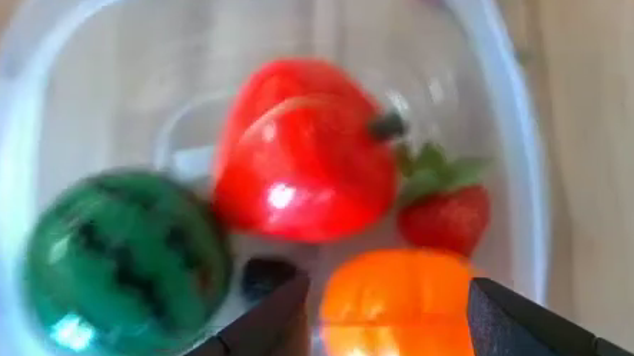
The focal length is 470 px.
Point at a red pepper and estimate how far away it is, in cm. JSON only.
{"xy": [304, 146], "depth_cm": 13.2}
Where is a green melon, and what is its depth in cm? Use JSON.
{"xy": [125, 282], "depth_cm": 12.5}
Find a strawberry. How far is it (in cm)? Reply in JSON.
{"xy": [447, 218], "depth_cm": 15.9}
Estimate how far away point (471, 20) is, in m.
0.19
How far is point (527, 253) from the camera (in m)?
0.18
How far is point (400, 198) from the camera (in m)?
0.17
